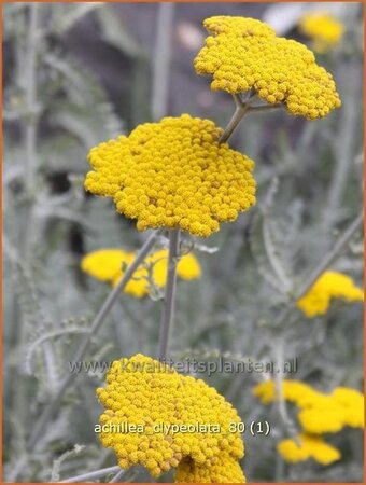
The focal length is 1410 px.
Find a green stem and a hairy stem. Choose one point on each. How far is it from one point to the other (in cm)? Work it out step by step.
Green stem: pixel (169, 293), depth ≈ 49.0 cm
Hairy stem: pixel (85, 347), depth ≈ 53.1 cm
Gap across the image ≈ 3.9 cm
Depth gap = 53.1 − 49.0 = 4.1 cm
Distance = √(gap across the image² + depth gap²) = √(3.9² + 4.1²) = 5.7 cm
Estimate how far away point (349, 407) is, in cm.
59.6
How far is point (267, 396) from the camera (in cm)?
60.8
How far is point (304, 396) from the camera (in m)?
0.597
